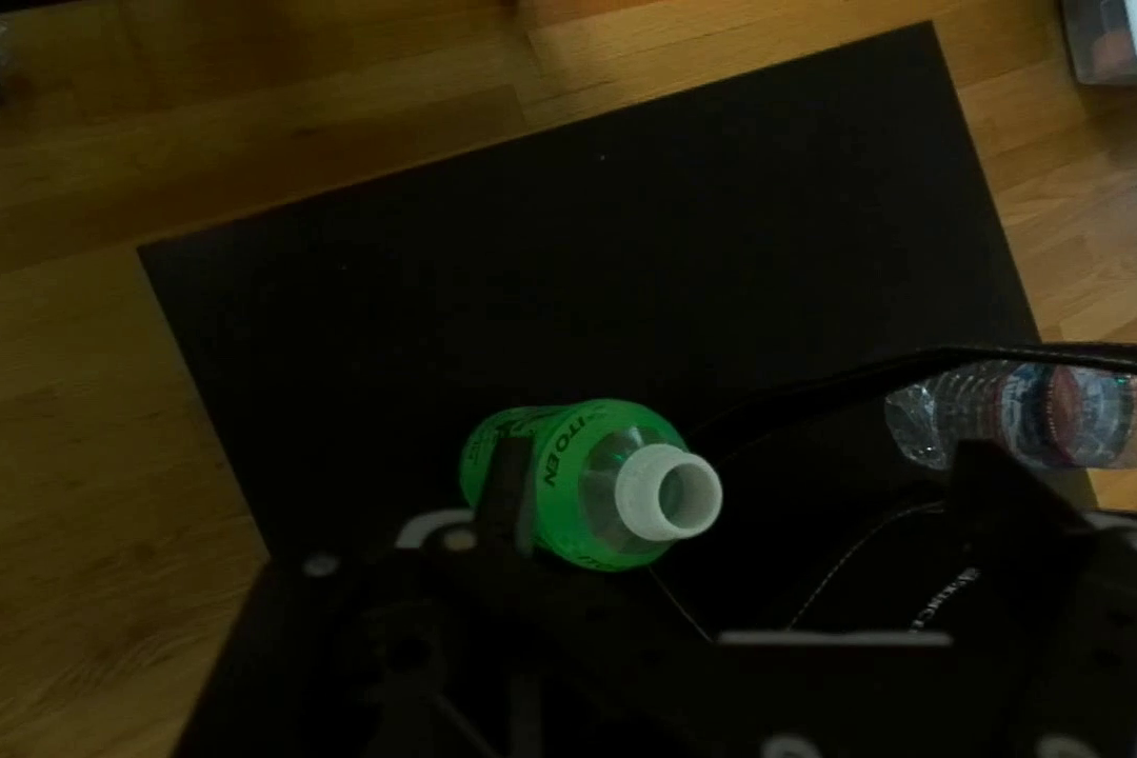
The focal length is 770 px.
Input: narrower than 2 centimeters, the white cap at 655,461?
[A] No
[B] Yes
Output: [A] No
Input: Guess how far the white cap at 655,461 is from the lens.
[A] 11 centimeters
[B] 24 centimeters
[C] 53 centimeters
[D] 116 centimeters
Output: [B] 24 centimeters
Input: What's the camera's distance to the green-filled plastic bottle?
[A] 25 centimeters
[B] 12 centimeters
Output: [A] 25 centimeters
